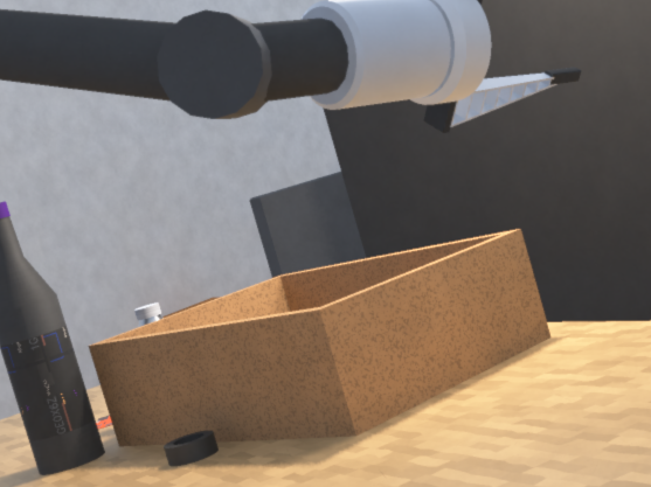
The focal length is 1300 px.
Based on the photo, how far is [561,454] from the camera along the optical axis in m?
0.924

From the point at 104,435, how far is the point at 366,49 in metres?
0.986

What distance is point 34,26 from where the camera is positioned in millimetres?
730

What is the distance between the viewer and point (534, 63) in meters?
1.716

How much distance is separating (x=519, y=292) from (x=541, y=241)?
481 mm

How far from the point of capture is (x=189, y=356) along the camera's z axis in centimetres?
132.7

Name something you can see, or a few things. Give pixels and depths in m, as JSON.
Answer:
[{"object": "bottle", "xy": [39, 355], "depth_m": 1.409}]

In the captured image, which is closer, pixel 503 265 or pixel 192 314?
pixel 503 265

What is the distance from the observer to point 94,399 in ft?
6.289

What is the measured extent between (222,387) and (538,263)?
0.684 metres

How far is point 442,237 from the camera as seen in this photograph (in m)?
2.051

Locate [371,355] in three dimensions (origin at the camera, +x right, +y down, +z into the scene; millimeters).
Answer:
(42, 104, 1199)

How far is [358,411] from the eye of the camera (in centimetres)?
117.9

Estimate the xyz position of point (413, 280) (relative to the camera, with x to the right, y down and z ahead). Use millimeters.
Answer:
(84, 36, 1249)

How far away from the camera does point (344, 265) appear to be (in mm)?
1555

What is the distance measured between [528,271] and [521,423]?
1.124ft

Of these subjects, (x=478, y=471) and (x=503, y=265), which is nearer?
(x=478, y=471)

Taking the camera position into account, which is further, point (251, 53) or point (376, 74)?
point (376, 74)
